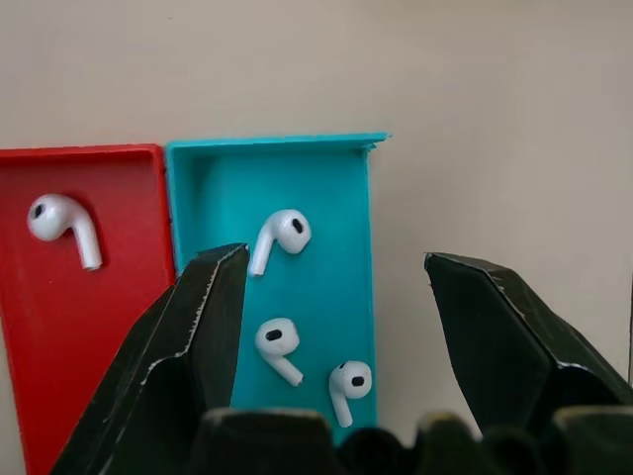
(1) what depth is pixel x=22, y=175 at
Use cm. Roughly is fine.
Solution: 15 centimeters
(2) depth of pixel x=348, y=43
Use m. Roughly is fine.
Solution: 0.17 meters
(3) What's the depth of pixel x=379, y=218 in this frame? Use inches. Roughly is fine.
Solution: 7 inches
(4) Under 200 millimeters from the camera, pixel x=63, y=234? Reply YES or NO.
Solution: YES
